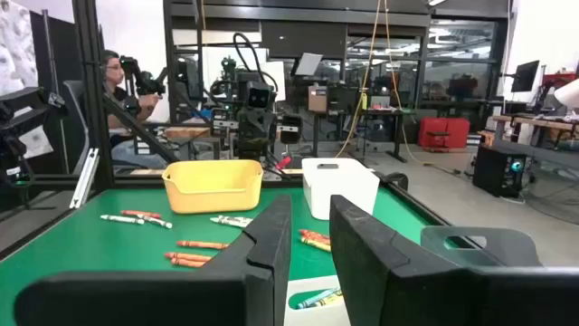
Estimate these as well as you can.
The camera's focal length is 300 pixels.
what correction lines the end effector up with the blue crayon? horizontal and vertical
No need to be exact.
Right 0.04 m; down 0.23 m.

Measured only along the gripper's pointing direction, how far away from the fingertips is the blue crayon? No need to be exact.
0.19 m.

